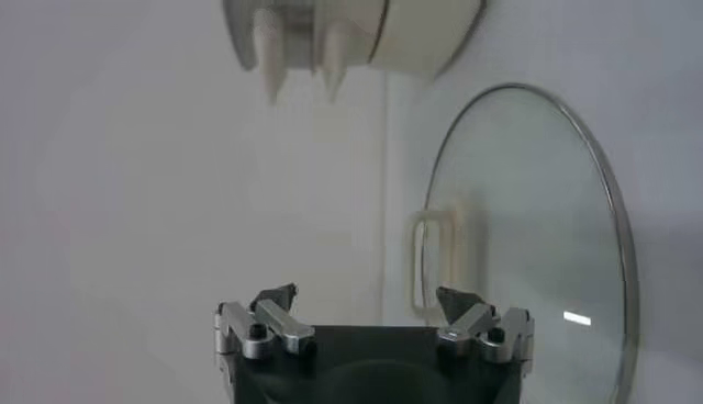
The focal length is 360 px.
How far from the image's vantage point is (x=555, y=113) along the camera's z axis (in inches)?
9.07

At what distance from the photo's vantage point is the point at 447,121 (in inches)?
15.30

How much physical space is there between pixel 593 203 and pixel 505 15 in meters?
0.17

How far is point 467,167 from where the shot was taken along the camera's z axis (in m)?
0.35

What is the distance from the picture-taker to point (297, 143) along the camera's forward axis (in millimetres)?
665

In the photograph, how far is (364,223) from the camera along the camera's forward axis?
0.67m

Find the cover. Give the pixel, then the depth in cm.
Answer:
(527, 231), 25.8 cm

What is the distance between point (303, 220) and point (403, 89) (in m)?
0.29

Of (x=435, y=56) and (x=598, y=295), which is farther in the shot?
(x=435, y=56)

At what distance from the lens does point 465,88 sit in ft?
1.14

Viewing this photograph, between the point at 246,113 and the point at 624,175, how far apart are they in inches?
23.57

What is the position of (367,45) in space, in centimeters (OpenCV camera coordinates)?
(1.3, -14.8, 33.7)

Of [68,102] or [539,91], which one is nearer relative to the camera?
[539,91]

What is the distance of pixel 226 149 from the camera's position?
652mm

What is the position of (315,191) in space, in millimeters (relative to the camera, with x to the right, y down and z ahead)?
(-69, -22, 665)

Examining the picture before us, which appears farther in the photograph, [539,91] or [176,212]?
[176,212]

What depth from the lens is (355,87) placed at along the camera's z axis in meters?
0.68

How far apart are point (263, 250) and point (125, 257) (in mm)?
238
